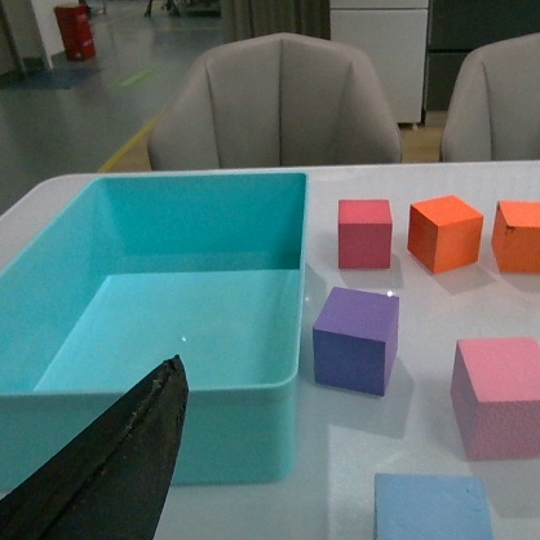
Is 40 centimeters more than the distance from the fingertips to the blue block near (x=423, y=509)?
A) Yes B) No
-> A)
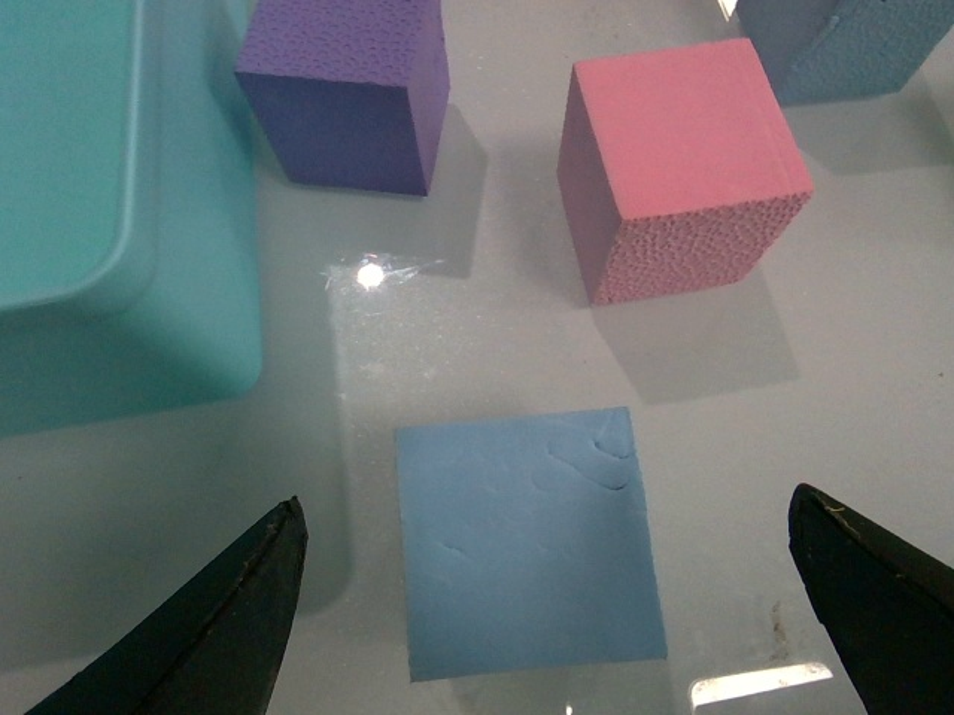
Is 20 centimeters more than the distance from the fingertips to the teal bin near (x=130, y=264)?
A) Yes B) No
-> A)
